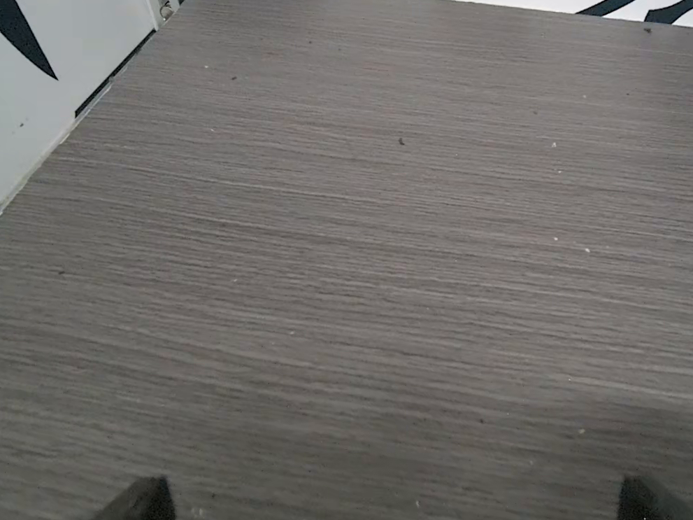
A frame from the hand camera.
Is it pixel (177, 187) or pixel (113, 313) that's farther from the camera? Reply in plain English.
=> That would be pixel (177, 187).
What's the difference between how far pixel (519, 126) is and how far pixel (554, 195) is from the camera (metres)? Reply in plain English.
=> Depth difference is 0.036m.
Let me check the distance from pixel (649, 292) to pixel (177, 187). (Unit: metres) Reply in plain English.
=> ~0.234m
Tell me how far into the scene pixel (649, 292) sits, measured from the camera. (Unit: metres) Reply in plain English.
=> Its depth is about 0.199m.
Depth to pixel (664, 367), please. (Unit: metres) Reply in plain English.
=> It's about 0.179m away.
Estimate the distance that separates pixel (250, 455) and pixel (113, 313). (Unit: metres) Reply in plain English.
=> The distance is about 0.086m.
What's the distance to pixel (250, 455) from the camera position (metres)? Reply in plain English.
=> Around 0.170m.
